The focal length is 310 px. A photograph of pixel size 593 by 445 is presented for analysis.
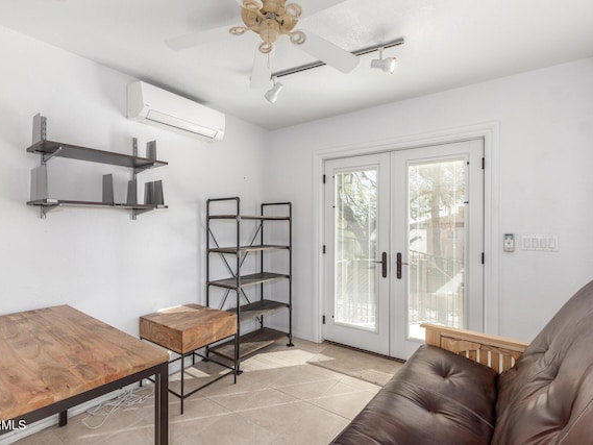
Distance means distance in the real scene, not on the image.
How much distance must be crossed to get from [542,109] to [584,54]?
383mm

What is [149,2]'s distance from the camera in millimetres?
1633

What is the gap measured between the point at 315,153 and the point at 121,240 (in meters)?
2.11

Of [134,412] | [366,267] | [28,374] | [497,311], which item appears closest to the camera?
[28,374]

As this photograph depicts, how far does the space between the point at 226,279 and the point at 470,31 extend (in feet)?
9.02

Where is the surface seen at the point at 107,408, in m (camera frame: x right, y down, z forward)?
(-1.34, 1.32, 2.19)

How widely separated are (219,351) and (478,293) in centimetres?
232

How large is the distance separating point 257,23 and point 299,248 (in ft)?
8.38

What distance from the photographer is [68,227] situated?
2.08 meters

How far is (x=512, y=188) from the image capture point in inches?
98.4

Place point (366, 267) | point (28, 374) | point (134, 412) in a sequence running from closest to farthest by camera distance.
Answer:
point (28, 374) → point (134, 412) → point (366, 267)

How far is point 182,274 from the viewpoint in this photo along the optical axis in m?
2.84

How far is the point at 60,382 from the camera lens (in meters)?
1.02

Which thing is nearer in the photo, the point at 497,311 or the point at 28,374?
the point at 28,374

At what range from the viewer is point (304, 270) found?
3.57 metres

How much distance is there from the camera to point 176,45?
4.90ft

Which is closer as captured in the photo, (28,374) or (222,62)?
(28,374)

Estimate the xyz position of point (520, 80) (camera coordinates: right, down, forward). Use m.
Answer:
(1.71, -1.08, 2.47)

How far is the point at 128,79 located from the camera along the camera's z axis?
243cm

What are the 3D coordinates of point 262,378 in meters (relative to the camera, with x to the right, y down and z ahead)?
(-0.30, 1.33, 2.67)

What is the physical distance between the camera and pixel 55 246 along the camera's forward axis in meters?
2.02

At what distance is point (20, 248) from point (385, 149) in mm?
2960

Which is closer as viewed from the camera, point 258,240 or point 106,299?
point 106,299
